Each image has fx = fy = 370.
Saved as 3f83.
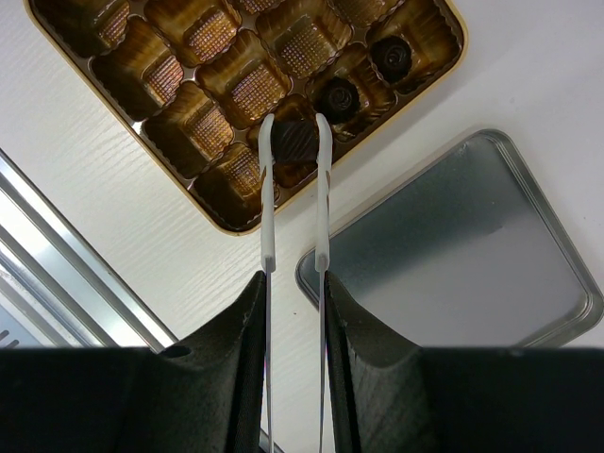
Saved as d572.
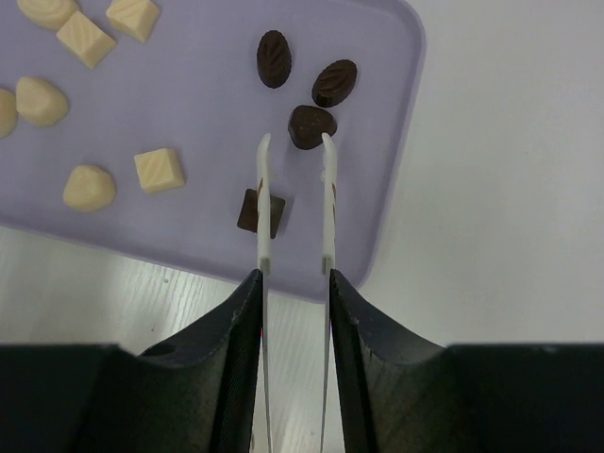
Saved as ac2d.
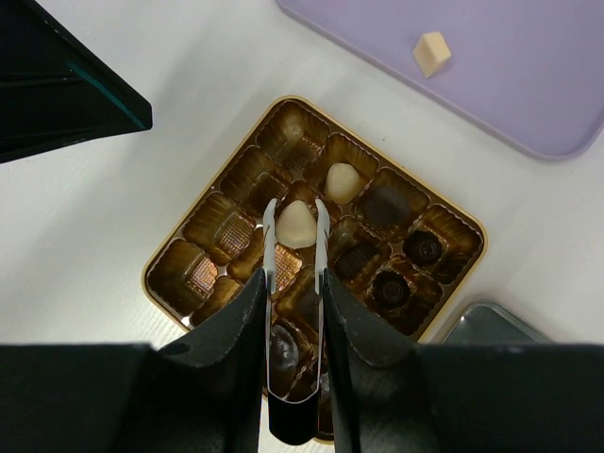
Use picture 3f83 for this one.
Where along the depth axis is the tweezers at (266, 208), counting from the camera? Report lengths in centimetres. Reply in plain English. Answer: Seen from the camera, the tweezers at (266, 208) lie at a depth of 15.8 centimeters.
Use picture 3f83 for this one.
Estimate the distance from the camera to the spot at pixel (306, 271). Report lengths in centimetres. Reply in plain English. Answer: The camera sees the spot at pixel (306, 271) at a depth of 28.6 centimeters.
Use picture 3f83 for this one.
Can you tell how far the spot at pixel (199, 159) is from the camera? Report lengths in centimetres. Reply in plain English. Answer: From the lens, the spot at pixel (199, 159) is about 22.6 centimeters away.
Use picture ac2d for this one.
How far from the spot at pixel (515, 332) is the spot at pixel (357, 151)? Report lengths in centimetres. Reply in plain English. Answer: The distance of the spot at pixel (357, 151) from the spot at pixel (515, 332) is about 18.5 centimeters.
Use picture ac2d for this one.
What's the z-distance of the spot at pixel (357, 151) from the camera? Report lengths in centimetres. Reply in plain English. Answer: The camera is separated from the spot at pixel (357, 151) by 26.4 centimeters.
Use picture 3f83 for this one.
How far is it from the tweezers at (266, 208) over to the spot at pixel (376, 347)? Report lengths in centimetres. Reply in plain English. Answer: The 3D distance between the tweezers at (266, 208) and the spot at pixel (376, 347) comes to 9.3 centimeters.
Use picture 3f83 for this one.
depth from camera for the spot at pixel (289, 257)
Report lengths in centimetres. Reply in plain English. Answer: Looking through the camera, the spot at pixel (289, 257) is about 28.6 centimeters away.
